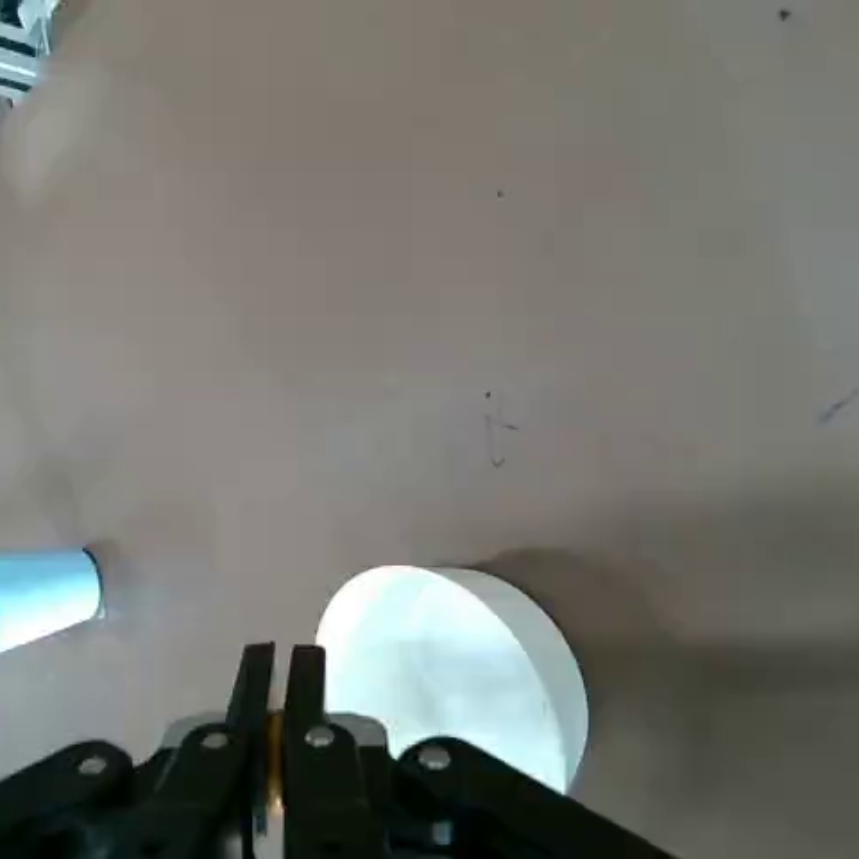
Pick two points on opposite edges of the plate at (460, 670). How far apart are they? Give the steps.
Actual size ≈ 11.3 cm
Opposite edges: (315, 638), (586, 696)
Size in pixels = √((586 − 315)² + (696 − 638)²) = 277 px
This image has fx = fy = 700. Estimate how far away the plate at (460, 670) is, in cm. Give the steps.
Distance = focal length × actual size ÷ size in pixels = 700 × 11.3 ÷ 277 = 28.6 cm
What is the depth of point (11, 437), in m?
0.652
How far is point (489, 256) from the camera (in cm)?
28.6
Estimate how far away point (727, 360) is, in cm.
22.7
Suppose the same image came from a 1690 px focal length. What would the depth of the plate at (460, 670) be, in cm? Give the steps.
Distance = focal length × actual size ÷ size in pixels = 1690 × 11.3 ÷ 277 = 68.9 cm
